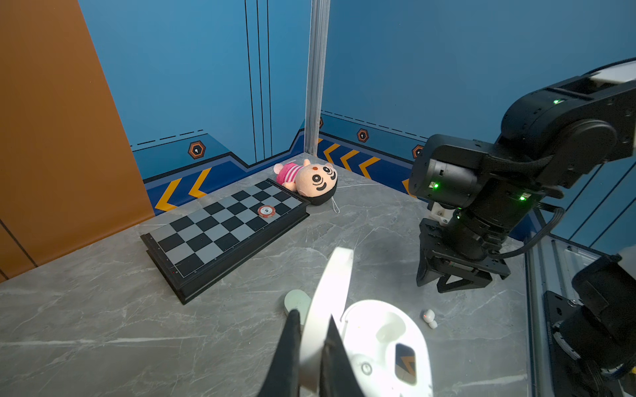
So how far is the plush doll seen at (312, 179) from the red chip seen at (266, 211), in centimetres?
13.9cm.
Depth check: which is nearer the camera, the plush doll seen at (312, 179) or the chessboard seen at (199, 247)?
The chessboard.
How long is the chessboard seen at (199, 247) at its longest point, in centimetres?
31.4cm.
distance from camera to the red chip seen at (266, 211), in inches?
20.0in.
